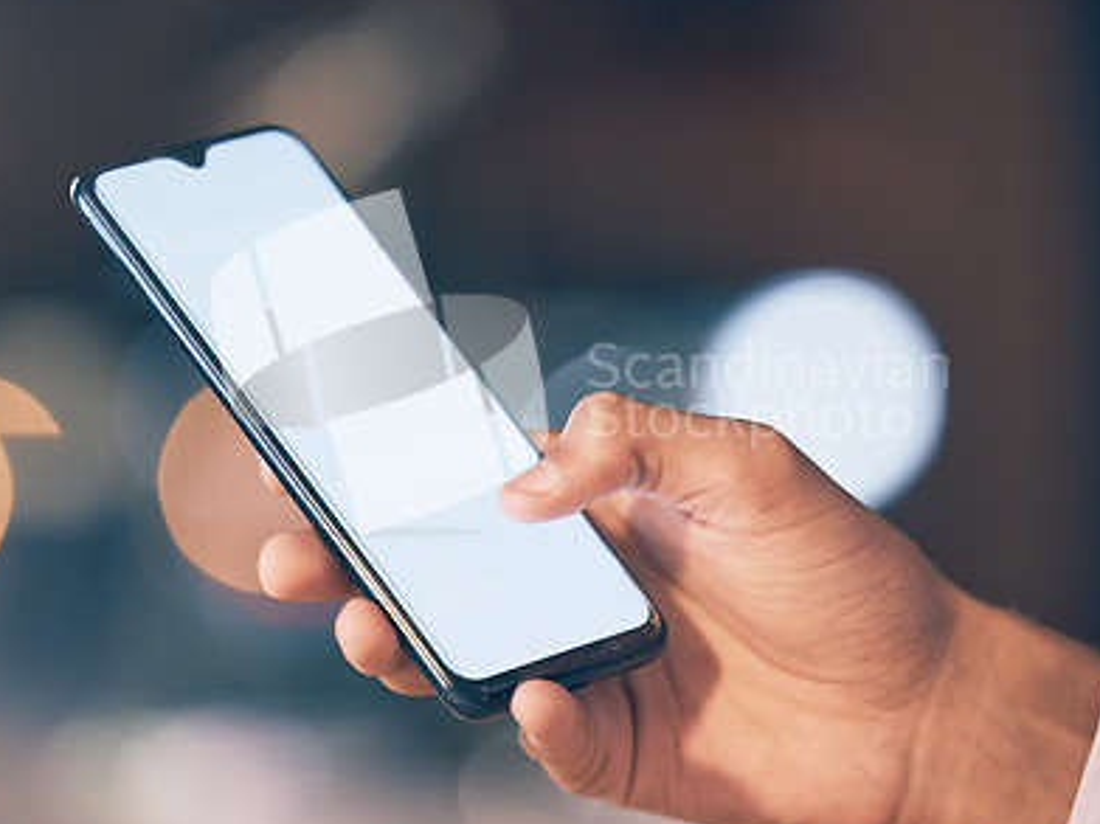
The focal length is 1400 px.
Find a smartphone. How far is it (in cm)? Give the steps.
Location: (367, 414)
Opposite edges: (158, 156), (580, 684)
Apparent size = sqrt((580 - 158)^2 + (684 - 156)^2) = 676 px
True size ≈ 14.2 cm
Depth = focal length * true size / apparent size = 1400 * 14.2 / 676 = 29.4 cm
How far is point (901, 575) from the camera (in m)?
0.319
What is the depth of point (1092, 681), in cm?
32.8
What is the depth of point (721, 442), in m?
0.299
